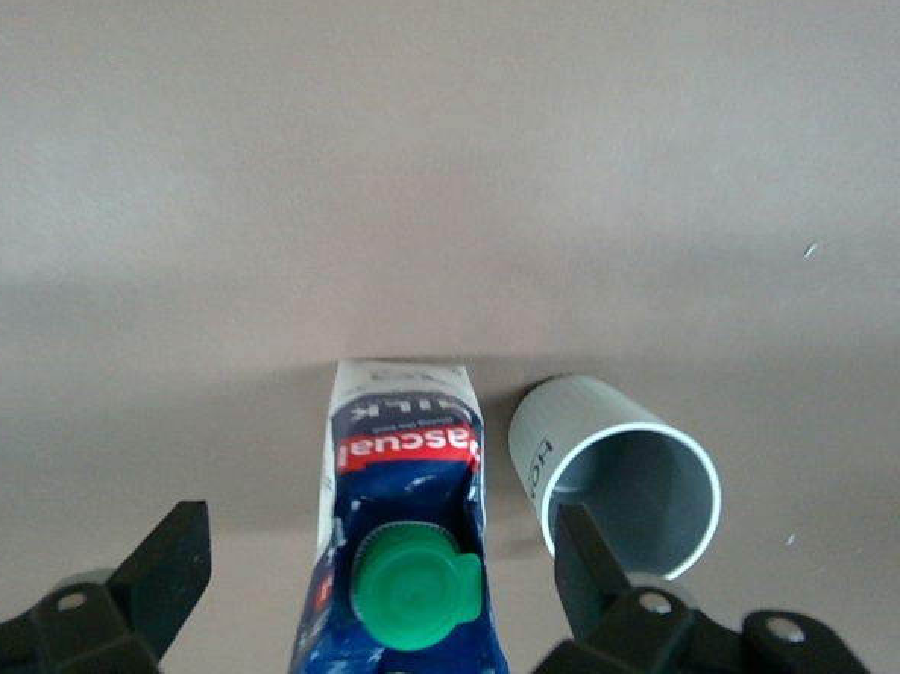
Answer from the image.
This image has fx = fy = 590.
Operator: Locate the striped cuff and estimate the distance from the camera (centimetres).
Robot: I can't spot any striped cuff.
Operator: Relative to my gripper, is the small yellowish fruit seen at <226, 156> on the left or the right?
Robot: I don't see the small yellowish fruit anywhere in the frame.
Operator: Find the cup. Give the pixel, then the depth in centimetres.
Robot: <621, 483>, 34.4 centimetres
